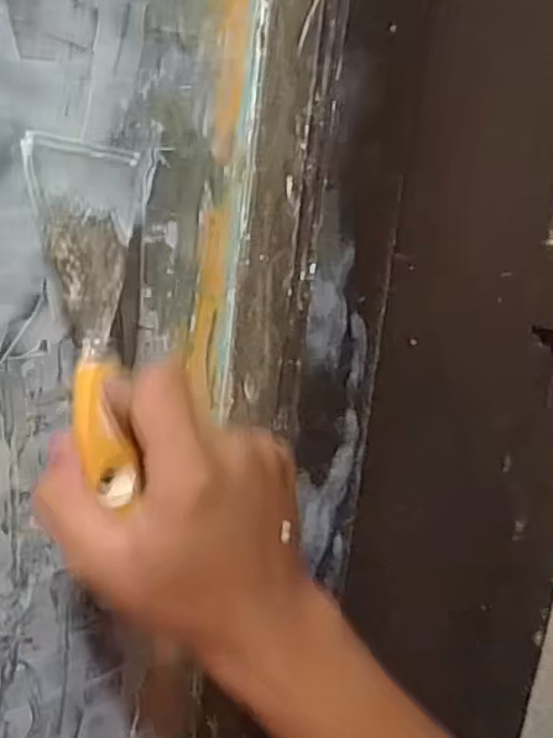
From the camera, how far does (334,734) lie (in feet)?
0.986

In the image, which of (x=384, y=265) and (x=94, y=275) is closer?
(x=94, y=275)

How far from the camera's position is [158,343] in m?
0.400

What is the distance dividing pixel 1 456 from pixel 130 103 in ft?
0.614

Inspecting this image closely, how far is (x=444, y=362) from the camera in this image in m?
0.448

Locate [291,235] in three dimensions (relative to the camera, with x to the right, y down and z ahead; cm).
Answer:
(0.8, -7.4, 39.5)

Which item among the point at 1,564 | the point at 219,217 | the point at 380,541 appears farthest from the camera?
the point at 380,541

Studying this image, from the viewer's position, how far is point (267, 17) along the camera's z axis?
1.260ft

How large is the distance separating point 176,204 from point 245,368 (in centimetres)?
10.9

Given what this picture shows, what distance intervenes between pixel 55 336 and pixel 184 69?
154 mm

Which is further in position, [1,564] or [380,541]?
[380,541]

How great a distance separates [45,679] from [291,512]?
0.197 m

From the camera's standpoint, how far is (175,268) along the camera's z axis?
1.292 feet

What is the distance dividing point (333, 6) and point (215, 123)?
8.5 cm

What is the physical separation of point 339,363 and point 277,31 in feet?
0.640

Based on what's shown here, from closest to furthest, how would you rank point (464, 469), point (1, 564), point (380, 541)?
point (1, 564)
point (464, 469)
point (380, 541)

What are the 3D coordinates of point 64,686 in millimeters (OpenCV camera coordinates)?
(-123, 184, 420)

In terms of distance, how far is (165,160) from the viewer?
0.371 m

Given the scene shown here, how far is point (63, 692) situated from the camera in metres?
0.421

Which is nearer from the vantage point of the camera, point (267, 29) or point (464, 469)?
point (267, 29)

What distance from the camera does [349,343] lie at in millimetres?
445

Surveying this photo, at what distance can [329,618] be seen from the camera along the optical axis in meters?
0.311

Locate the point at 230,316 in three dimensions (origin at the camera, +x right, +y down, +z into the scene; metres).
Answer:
(-0.028, -0.032, 0.432)
